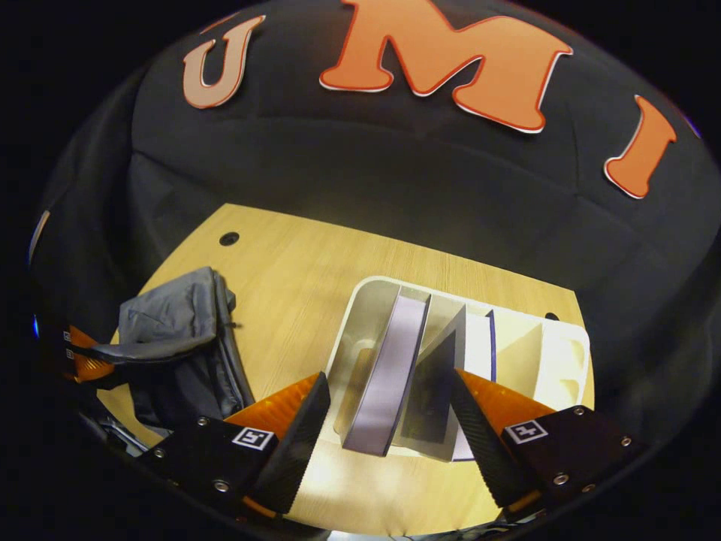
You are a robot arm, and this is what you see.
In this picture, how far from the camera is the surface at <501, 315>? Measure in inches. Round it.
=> about 10 inches
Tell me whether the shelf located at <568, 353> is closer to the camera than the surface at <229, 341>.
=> yes
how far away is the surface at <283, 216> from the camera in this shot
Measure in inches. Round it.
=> about 25 inches
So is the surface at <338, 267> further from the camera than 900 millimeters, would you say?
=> no
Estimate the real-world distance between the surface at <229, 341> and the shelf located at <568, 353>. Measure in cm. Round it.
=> about 52 centimeters
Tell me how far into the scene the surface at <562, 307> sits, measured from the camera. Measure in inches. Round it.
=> about 18 inches
